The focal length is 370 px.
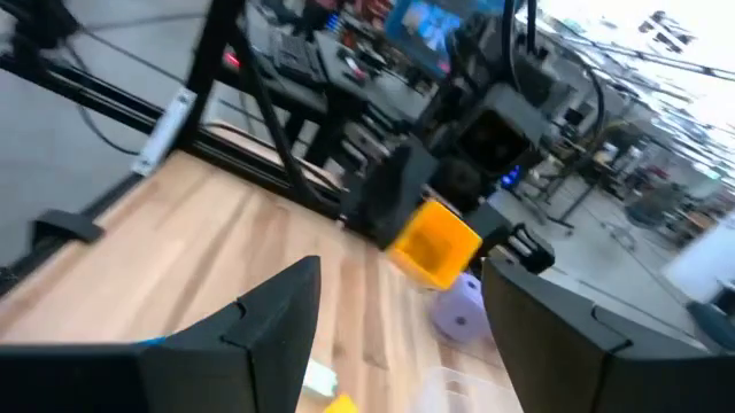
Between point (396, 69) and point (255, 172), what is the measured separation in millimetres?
852

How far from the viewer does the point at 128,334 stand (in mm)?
358

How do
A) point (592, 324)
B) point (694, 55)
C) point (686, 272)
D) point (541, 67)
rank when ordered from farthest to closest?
point (686, 272) → point (694, 55) → point (541, 67) → point (592, 324)

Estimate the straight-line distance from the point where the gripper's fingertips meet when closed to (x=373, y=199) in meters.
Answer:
0.163

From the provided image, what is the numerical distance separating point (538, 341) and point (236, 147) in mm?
709

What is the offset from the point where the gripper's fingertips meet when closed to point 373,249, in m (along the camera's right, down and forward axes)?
(0.002, 0.059, 0.597)

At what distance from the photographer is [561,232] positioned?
4.841 m

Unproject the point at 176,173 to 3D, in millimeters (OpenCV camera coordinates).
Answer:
(-301, -55, 585)

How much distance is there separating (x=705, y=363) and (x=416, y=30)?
1326 mm

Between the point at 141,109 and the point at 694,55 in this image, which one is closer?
the point at 141,109

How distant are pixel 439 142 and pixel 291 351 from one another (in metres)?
0.229

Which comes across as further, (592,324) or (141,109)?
(141,109)

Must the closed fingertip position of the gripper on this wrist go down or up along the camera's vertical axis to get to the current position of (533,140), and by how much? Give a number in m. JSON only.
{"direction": "up", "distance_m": 0.063}

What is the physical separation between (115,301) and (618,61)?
19.061 feet

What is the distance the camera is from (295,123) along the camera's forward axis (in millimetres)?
1027

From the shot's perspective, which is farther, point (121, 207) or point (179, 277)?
point (121, 207)

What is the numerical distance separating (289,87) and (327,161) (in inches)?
9.66

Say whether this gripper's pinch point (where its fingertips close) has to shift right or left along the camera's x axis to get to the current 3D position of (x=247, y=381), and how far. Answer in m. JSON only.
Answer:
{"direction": "left", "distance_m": 0.029}

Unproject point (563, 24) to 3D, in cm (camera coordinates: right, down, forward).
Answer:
(252.7, -236.8, 475.9)

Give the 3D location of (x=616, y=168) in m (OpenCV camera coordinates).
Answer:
(3.117, -0.505, 4.629)

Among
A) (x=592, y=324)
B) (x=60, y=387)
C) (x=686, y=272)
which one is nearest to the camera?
(x=60, y=387)

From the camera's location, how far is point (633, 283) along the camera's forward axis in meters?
4.640

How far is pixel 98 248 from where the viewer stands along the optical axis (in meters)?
0.413

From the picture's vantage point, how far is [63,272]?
14.70 inches

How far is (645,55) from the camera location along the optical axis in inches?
177.18

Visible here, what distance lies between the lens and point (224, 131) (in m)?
0.751

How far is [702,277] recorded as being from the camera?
15.170 ft
